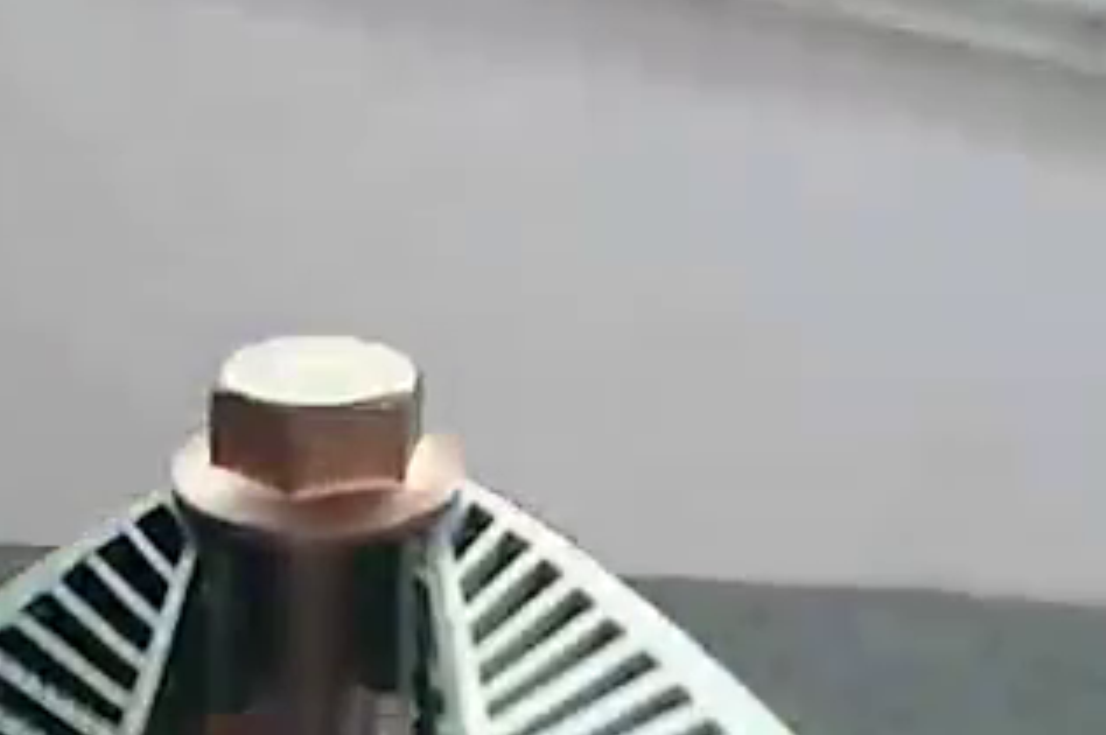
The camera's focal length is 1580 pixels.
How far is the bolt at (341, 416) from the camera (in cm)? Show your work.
True span ≈ 1.5 cm
Edge pixels: (211, 416), (418, 416)
Apparent span = 418 − 211 = 207 px
Depth = focal length × true span / apparent span = 1580 × 1.5 / 207 = 11.4 cm
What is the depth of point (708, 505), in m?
0.60
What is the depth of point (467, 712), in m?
0.09
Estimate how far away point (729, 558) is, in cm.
61.8
